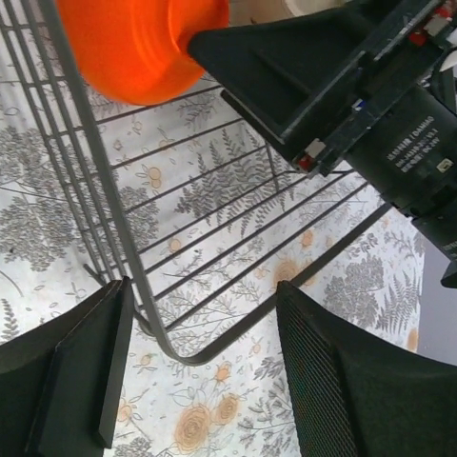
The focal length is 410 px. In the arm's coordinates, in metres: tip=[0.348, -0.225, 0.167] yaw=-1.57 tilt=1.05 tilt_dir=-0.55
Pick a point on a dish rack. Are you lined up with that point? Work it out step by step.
Dish rack: at (285, 189)
Spot straight below the gripper: (41, 253)
Error right in the picture ≈ 0.247 m
Error up in the picture ≈ 0.051 m
Picture right, in the arm's axes = (cos(yaw), sin(yaw)) = (cos(-1.57), sin(-1.57)) = (0.001, -1.000)
Picture up, in the arm's axes = (-sin(yaw), cos(yaw)) = (1.000, 0.001)
Move = error right × picture right + error up × picture up = 0.247 × (0.001, -1.000) + 0.051 × (1.000, 0.001) = (0.051, -0.247) m
New position = tip + move = (0.348, -0.225) + (0.051, -0.247) = (0.399, -0.472) m
Length of the move = √(0.051² + (-0.247)²) = 0.252 m
Lined up (within 0.02 m)? 0.252 ≥ 0.02, so no
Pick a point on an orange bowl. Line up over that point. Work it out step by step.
Orange bowl: at (129, 35)
Spot straight below the gripper: (41, 253)
Error right in the picture ≈ 0.017 m
Error up in the picture ≈ 0.118 m
Picture right, in the arm's axes = (cos(yaw), sin(yaw)) = (cos(-1.57), sin(-1.57)) = (0.001, -1.000)
Picture up, in the arm's axes = (-sin(yaw), cos(yaw)) = (1.000, 0.001)
Move = error right × picture right + error up × picture up = 0.017 × (0.001, -1.000) + 0.118 × (1.000, 0.001) = (0.118, -0.017) m
New position = tip + move = (0.348, -0.225) + (0.118, -0.017) = (0.466, -0.242) m
Length of the move = √(0.118² + (-0.017)²) = 0.119 m
Lined up before moving (within 0.02 m)? 0.119 ≥ 0.02, so no
